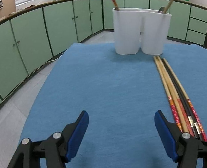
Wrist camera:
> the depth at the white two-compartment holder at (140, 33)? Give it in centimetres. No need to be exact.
Roughly 27 centimetres from the viewpoint.
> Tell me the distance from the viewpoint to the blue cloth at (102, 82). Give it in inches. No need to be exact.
Roughly 9 inches.
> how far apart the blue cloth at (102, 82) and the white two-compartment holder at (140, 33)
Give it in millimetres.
Just about 164 millimetres.
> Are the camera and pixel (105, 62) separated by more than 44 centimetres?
no
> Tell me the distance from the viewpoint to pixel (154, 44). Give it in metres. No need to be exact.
It's roughly 0.28 metres from the lens.
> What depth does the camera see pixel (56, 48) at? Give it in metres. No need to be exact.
1.45 metres, roughly.
